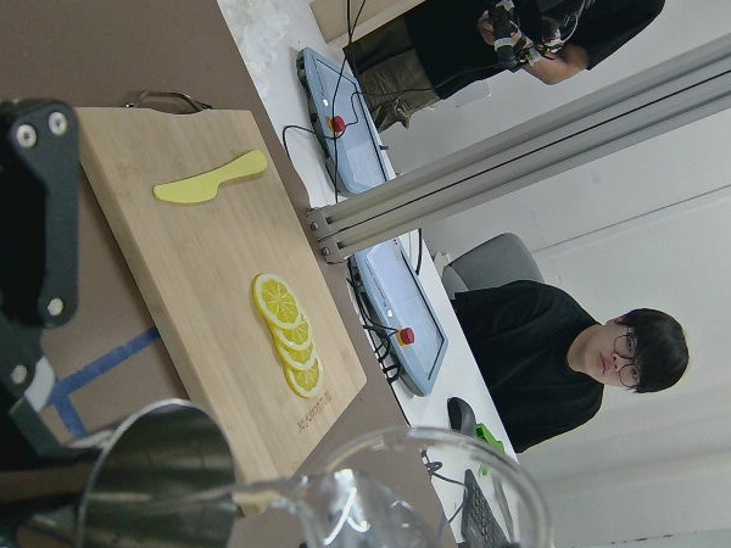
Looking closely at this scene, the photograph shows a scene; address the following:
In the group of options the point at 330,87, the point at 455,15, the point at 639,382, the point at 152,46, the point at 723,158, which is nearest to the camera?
the point at 152,46

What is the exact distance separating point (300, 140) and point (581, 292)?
189.5 centimetres

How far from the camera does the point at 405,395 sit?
98.6cm

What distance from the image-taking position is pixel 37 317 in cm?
14.3

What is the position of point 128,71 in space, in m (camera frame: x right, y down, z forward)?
(-0.205, -0.176, 0.485)

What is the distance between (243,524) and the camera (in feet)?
1.430

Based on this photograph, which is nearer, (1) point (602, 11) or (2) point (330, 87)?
(2) point (330, 87)

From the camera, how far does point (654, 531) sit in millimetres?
2031

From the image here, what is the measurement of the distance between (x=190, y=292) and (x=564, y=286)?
7.559 ft

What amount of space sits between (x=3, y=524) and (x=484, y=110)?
2466 millimetres

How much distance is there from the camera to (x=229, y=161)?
540 millimetres

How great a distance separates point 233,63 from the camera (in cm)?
64.4

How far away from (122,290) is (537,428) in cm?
142.6

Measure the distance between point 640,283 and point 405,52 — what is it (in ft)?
4.895

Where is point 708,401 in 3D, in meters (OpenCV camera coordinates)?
(1.432, 0.532, 2.350)

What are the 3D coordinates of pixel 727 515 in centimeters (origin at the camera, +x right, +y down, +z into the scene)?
(126.5, 84.5, 196.4)

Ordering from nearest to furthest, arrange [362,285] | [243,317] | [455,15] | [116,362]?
1. [116,362]
2. [243,317]
3. [362,285]
4. [455,15]

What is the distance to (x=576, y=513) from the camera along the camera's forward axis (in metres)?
2.262

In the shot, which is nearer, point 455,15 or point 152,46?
point 152,46

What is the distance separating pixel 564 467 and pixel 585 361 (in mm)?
1274

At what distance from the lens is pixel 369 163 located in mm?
1137

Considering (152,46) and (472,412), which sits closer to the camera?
(152,46)

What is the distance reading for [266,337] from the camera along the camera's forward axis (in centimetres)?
50.4
